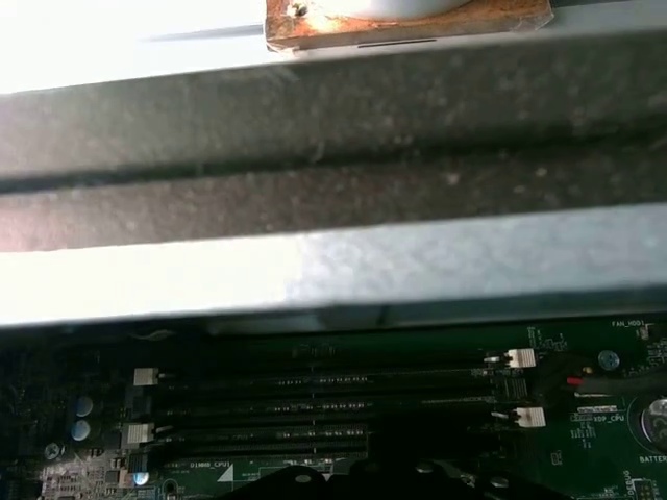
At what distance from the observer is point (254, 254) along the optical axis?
0.029m

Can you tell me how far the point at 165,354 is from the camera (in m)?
0.176

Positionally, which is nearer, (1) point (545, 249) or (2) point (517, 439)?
(1) point (545, 249)

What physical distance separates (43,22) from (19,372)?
22.0 centimetres

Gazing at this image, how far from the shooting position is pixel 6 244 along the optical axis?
30mm

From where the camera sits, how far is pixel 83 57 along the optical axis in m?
0.248

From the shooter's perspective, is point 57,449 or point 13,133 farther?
point 57,449

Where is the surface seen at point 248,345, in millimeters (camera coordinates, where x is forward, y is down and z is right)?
(175, 38, -36)

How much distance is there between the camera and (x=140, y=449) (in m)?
0.154

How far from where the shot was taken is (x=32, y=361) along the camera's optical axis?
0.180 metres

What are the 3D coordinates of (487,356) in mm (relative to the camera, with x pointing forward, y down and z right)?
(165, 41, 62)

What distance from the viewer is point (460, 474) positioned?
15.5cm

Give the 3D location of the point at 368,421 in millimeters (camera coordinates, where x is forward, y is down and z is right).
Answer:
(162, 66, 14)

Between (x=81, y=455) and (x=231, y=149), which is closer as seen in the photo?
(x=231, y=149)

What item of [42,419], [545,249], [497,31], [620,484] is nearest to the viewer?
[545,249]

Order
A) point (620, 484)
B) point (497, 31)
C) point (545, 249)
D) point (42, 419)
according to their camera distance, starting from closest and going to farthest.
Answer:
point (545, 249) < point (620, 484) < point (42, 419) < point (497, 31)

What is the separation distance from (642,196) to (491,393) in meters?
0.151

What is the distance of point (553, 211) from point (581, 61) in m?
0.011

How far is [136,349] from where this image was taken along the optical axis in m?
0.178

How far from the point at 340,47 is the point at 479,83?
0.230 metres

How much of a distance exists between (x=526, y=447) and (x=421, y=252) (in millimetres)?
164

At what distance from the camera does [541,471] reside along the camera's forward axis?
155 millimetres

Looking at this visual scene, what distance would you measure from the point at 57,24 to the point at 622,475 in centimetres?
37.8
